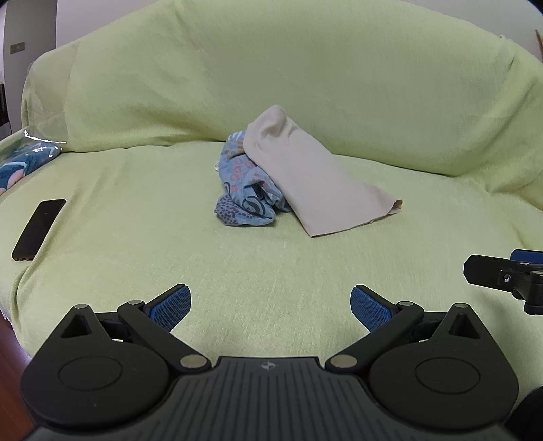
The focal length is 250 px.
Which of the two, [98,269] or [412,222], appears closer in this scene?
[98,269]

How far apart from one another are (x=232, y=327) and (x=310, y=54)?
544 mm

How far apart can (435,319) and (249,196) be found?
0.270 meters

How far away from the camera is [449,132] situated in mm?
465

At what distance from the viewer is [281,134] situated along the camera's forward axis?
0.424 meters

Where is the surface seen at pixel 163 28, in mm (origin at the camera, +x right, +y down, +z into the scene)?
(-284, -542, 470)

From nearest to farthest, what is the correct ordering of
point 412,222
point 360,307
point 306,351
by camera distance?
point 360,307 < point 306,351 < point 412,222

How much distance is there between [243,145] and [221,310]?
28.5 cm

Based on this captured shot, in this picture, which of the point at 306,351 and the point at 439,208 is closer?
the point at 306,351

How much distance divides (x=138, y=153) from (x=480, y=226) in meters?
0.833

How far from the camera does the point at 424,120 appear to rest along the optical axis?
1.534ft

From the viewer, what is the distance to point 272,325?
0.228 metres

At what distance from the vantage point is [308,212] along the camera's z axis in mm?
349

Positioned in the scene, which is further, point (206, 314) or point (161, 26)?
point (161, 26)

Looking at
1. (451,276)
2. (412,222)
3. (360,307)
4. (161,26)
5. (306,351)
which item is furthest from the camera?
(161,26)

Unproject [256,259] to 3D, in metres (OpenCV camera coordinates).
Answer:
(-0.016, 0.033, 0.299)

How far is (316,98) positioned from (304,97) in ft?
0.088

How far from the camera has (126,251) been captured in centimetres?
30.4

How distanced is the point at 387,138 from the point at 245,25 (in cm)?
42.6

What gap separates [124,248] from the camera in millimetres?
308

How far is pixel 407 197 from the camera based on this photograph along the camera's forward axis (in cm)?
42.7

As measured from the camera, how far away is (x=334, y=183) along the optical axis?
401 mm

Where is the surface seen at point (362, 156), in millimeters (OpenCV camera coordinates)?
(223, -181, 566)
